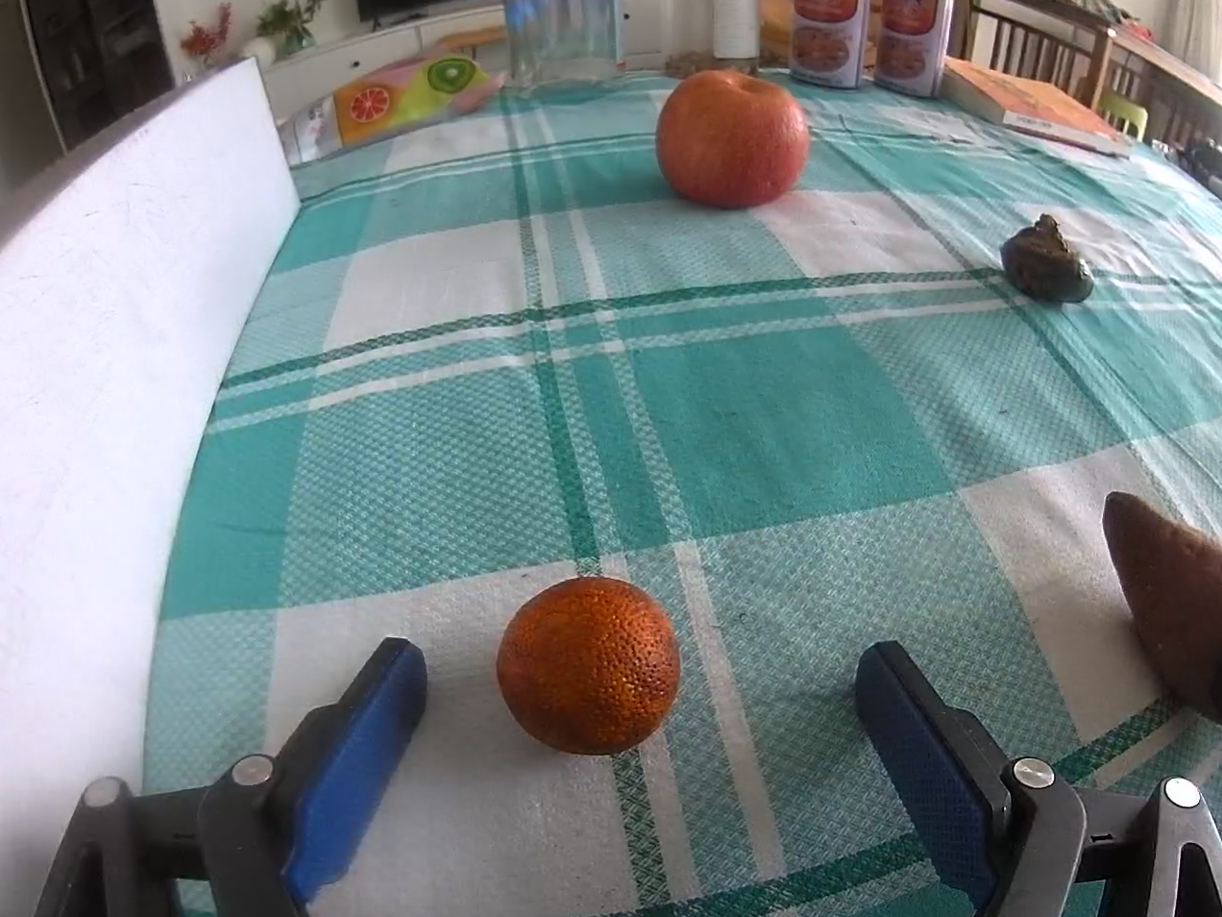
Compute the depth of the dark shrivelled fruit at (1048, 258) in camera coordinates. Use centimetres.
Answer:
Looks like 18 cm.
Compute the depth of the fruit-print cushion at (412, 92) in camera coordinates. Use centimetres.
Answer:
Looks like 32 cm.
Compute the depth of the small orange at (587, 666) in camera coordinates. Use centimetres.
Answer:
Looks like 9 cm.
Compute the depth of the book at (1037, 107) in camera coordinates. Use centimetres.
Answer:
Looks like 37 cm.
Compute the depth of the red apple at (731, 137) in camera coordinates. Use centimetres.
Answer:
Looks like 21 cm.
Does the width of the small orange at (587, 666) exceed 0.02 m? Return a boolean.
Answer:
true
